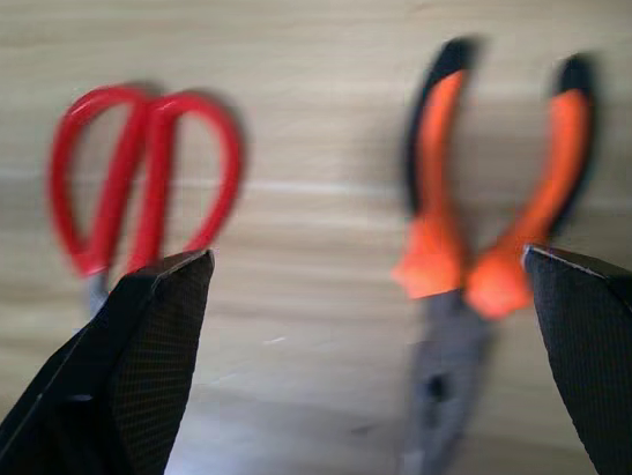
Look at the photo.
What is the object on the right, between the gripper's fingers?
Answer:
It is a pair of pliers.
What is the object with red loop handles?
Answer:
It is a pair of scissors.
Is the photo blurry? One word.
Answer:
Yes
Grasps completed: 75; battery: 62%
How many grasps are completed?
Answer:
75 grasps
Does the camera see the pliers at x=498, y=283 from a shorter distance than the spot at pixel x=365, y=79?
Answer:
yes
